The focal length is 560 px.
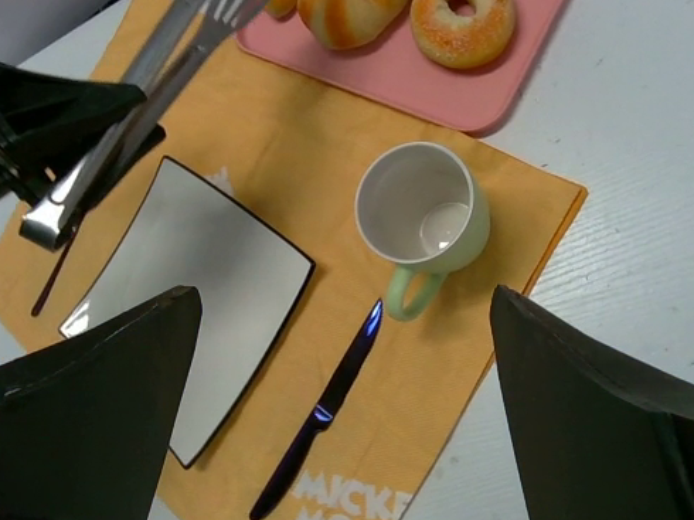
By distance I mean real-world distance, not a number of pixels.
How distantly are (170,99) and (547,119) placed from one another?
287 millimetres

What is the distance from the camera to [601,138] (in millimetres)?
410

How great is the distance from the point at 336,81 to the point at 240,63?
11.8 cm

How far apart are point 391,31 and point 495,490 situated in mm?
395

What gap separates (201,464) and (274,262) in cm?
19.2

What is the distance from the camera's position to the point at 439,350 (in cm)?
43.3

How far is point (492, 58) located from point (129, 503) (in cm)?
42.3

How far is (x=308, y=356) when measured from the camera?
480mm

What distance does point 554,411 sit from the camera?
104 millimetres

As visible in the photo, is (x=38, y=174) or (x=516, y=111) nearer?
(x=38, y=174)

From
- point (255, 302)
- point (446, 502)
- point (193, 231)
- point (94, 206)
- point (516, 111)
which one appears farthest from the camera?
point (193, 231)

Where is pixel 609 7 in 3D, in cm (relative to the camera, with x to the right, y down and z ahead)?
(20.9, -20.0, 42.3)

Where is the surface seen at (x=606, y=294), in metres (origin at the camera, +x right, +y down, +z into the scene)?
(0.187, 0.024, 0.391)

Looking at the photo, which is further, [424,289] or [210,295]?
[210,295]

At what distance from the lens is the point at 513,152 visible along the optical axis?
1.435ft

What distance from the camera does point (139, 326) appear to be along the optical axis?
115 mm

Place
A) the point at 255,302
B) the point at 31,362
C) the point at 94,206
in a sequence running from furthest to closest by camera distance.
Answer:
the point at 255,302 → the point at 94,206 → the point at 31,362

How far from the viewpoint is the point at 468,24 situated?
431 mm

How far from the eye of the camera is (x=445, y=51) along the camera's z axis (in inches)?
17.46

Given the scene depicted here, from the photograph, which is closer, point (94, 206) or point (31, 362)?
point (31, 362)

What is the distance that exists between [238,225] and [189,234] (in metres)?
0.058

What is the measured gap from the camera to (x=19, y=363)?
3.74 inches

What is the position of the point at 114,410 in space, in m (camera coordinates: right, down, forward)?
(-0.042, 0.027, 0.103)
